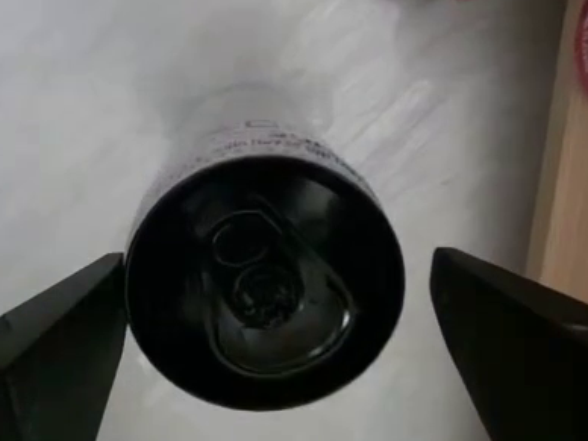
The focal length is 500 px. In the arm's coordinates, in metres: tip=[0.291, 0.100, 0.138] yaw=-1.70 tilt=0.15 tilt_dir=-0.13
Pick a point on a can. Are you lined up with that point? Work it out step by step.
Can: at (264, 290)
Where the gripper would land: (276, 284)
Error right in the image ≈ -0.003 m
Error up in the image ≈ 0.001 m
Image right, in the arm's axes = (cos(yaw), sin(yaw)) = (cos(-1.70), sin(-1.70)) = (-0.129, -0.992)
Image up, in the arm's axes = (-sin(yaw), cos(yaw)) = (0.992, -0.129)
Move = error right * image right + error up * image up = -0.003 * (-0.129, -0.992) + 0.001 * (0.992, -0.129) = (0.001, 0.003) m
Target = tip + move = (0.291, 0.100) + (0.001, 0.003) = (0.292, 0.103) m
Distance to move = sqrt(0.001^2 + 0.003^2) = 0.003 m
Lined up (within 0.02 m)? 0.003 < 0.02, so yes
